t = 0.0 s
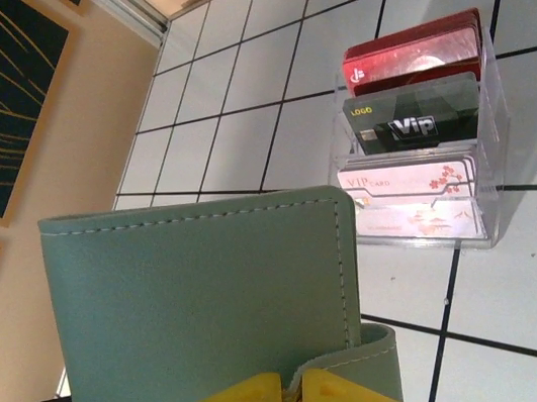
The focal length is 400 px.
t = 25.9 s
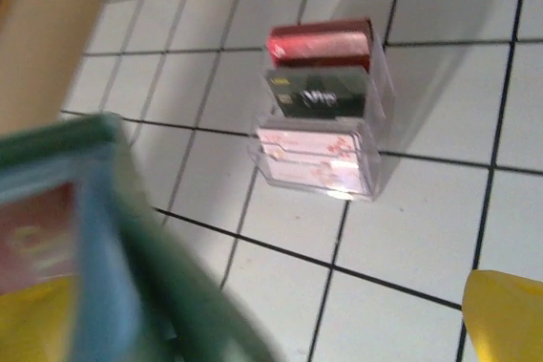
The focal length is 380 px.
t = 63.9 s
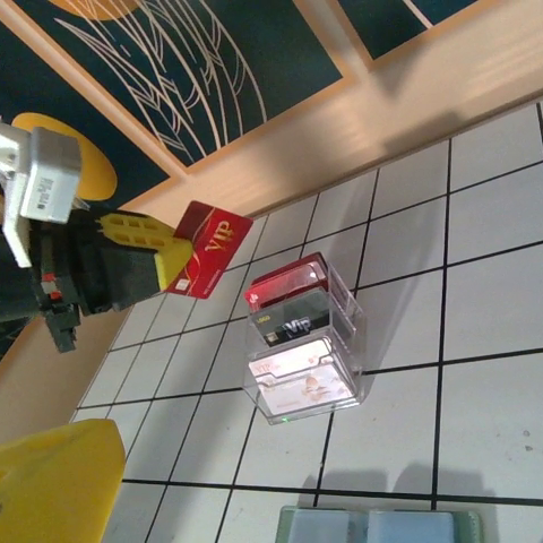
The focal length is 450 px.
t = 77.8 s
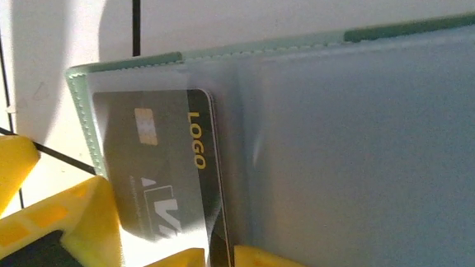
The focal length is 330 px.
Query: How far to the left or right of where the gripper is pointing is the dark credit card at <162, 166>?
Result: 1.7 cm left.
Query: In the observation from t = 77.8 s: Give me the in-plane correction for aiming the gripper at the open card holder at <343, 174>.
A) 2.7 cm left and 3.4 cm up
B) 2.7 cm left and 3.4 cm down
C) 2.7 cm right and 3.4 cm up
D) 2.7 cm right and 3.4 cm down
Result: C) 2.7 cm right and 3.4 cm up
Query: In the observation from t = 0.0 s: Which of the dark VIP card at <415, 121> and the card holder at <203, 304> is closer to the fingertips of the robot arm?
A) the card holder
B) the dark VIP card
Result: A) the card holder
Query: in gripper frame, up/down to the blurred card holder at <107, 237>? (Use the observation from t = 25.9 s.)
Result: 2.0 cm up.
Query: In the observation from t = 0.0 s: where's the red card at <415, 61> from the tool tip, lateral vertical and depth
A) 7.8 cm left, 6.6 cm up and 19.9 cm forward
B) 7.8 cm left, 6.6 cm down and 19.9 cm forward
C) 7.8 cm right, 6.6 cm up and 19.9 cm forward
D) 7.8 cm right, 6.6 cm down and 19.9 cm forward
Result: C) 7.8 cm right, 6.6 cm up and 19.9 cm forward
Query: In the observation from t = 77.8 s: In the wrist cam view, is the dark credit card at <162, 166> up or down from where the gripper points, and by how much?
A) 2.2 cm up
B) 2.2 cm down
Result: A) 2.2 cm up
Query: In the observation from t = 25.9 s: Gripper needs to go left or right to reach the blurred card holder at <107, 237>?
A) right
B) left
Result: B) left
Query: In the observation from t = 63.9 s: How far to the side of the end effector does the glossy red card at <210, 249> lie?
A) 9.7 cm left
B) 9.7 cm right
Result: A) 9.7 cm left
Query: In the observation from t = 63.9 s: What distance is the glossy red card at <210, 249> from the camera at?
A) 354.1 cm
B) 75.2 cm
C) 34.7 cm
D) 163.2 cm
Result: C) 34.7 cm
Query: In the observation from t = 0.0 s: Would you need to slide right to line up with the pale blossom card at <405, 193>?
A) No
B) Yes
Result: B) Yes
